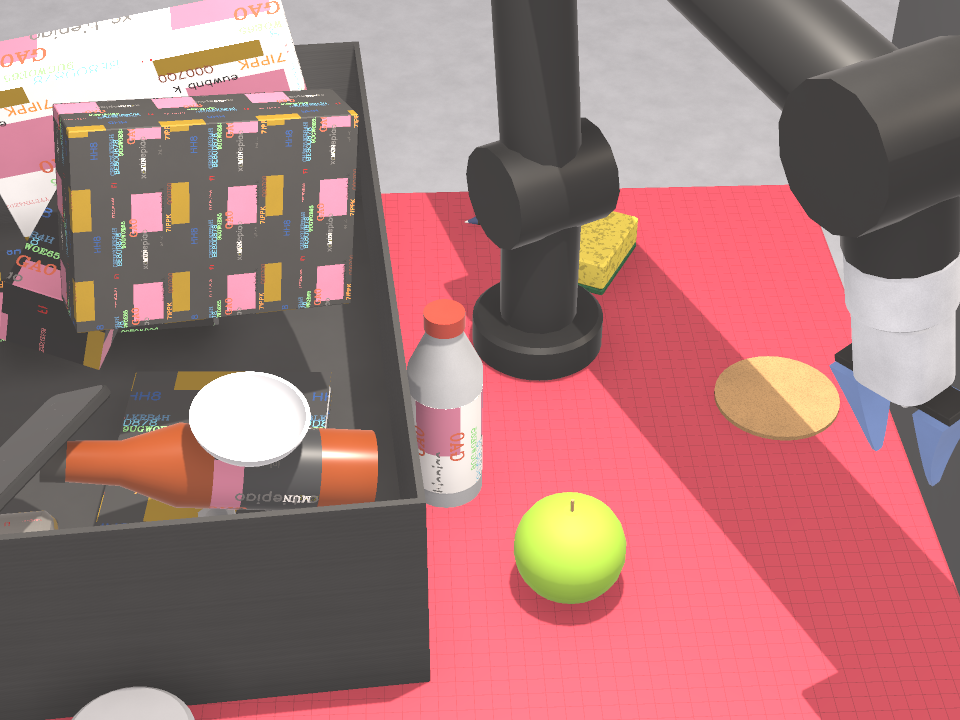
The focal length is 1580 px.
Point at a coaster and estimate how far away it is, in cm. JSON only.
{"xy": [776, 398], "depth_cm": 130.3}
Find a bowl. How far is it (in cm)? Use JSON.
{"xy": [249, 418], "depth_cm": 111.0}
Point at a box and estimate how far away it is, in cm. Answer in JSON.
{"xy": [204, 206], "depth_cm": 111.3}
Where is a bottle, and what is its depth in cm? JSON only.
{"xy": [447, 406], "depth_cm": 114.3}
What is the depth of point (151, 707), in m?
1.016
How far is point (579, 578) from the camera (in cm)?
108.9
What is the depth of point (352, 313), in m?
1.391
